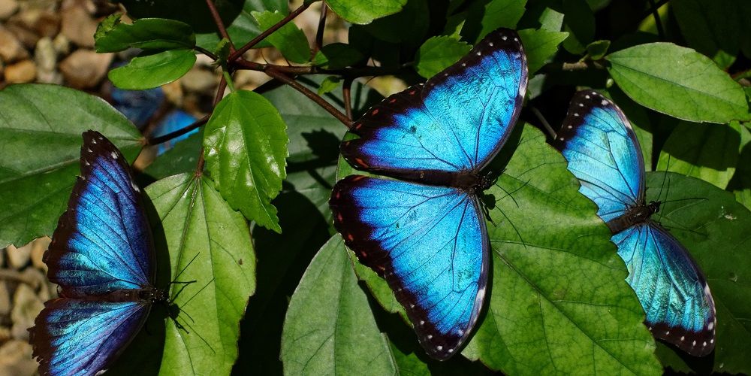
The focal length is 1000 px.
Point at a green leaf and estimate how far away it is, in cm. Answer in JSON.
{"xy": [247, 155], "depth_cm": 34.8}
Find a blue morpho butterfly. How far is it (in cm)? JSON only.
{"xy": [432, 189], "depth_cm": 37.0}
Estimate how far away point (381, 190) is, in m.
0.363
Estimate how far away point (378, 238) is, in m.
0.355
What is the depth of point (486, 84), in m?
0.366
